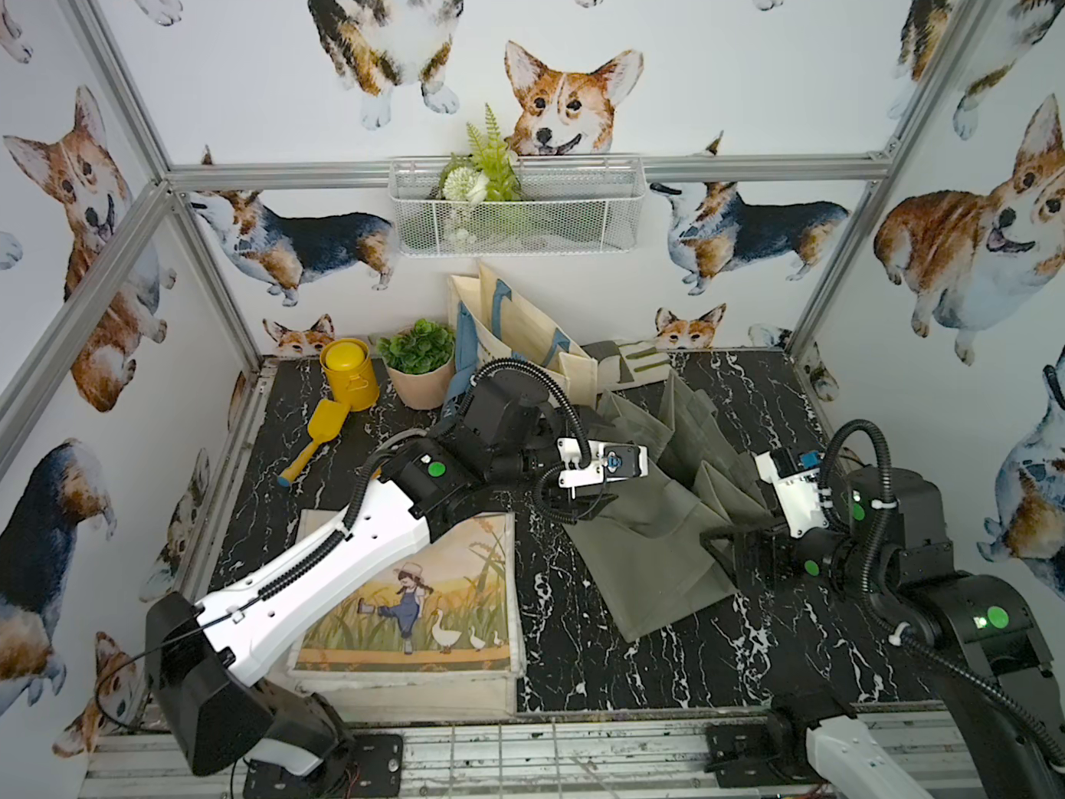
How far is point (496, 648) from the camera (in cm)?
80.7
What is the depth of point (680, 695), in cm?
81.1
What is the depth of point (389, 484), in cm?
50.0
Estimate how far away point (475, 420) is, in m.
0.53
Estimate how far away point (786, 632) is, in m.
0.87
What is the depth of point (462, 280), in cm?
104.7
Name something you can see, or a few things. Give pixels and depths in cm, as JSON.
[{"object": "white Monet canvas bag", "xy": [492, 692], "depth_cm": 79.8}, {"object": "yellow-handled canvas bag", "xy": [453, 612], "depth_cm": 85.0}, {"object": "green succulent plant", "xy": [426, 346], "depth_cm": 105.0}]
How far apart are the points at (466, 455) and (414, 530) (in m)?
0.09
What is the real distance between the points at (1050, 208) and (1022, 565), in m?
0.46
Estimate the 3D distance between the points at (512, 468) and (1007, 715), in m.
0.42
